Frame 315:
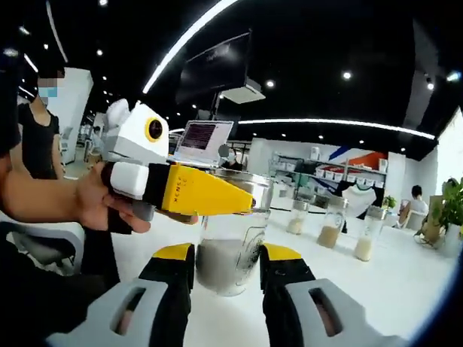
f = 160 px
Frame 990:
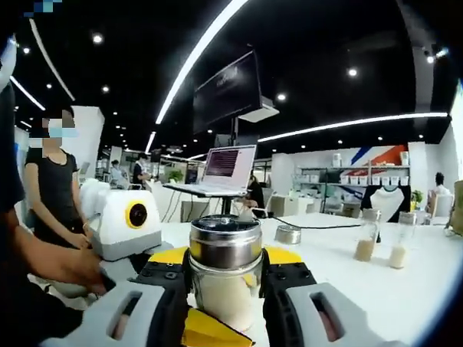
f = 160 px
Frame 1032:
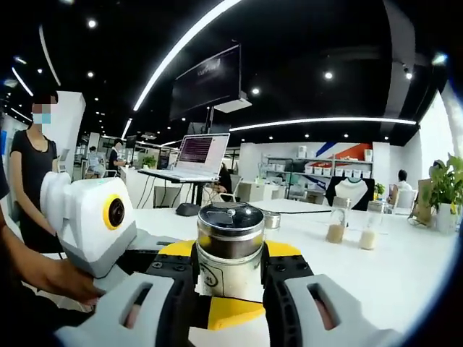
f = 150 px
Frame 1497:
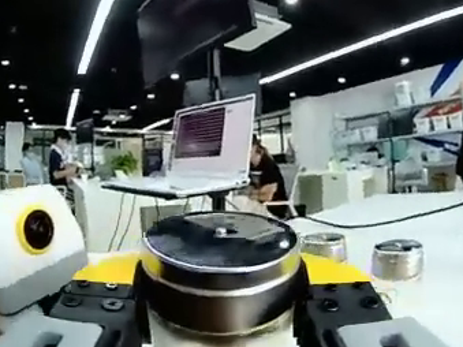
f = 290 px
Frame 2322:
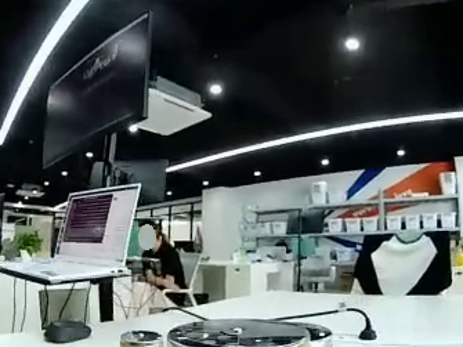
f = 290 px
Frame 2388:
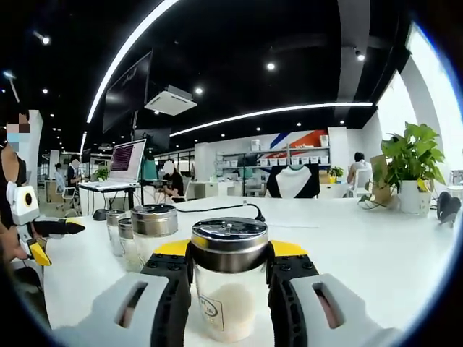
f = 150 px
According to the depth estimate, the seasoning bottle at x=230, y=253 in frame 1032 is 3.2 in from the camera.
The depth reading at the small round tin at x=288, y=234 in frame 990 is 8.9 in.
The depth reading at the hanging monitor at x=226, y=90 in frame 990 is 31.5 in.
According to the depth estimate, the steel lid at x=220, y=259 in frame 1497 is 3.4 in from the camera.
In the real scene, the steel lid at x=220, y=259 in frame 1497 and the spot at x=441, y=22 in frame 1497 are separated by 204.8 in, point to point.
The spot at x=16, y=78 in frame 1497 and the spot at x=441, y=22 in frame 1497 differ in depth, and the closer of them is the spot at x=441, y=22 in frame 1497.
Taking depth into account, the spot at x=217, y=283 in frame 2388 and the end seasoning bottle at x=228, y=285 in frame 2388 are 0.3 in apart.
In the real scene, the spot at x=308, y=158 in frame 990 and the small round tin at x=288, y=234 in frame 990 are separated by 228.8 in, point to point.
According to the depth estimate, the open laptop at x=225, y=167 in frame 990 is 34.4 in from the camera.
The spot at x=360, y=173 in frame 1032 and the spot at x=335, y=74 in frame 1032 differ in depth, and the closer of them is the spot at x=335, y=74 in frame 1032.
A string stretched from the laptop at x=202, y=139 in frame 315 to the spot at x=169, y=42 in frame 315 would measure 112.3 in.
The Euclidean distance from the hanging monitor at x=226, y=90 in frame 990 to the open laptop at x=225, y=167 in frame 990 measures 16.9 in.
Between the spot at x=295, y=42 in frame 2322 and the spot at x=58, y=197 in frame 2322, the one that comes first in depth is the spot at x=295, y=42 in frame 2322.
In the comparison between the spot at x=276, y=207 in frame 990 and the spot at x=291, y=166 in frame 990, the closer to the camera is the spot at x=276, y=207 in frame 990.
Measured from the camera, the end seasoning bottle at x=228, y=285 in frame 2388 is 3.1 in away.
